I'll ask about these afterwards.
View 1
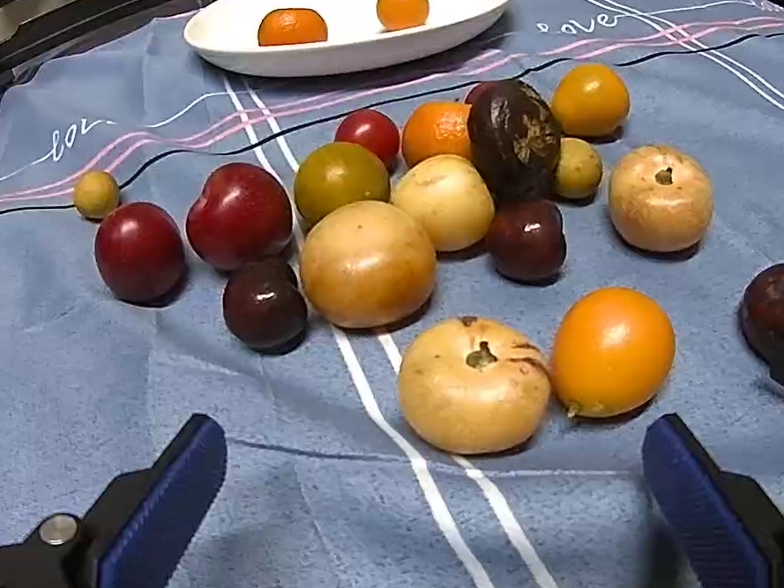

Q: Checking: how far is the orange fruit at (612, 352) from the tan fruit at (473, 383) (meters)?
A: 0.039
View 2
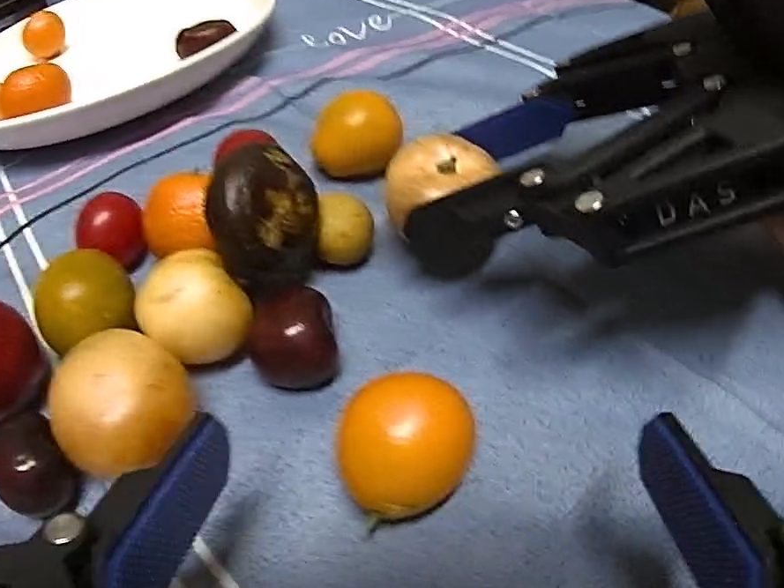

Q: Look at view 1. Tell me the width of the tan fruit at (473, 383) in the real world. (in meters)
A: 0.040
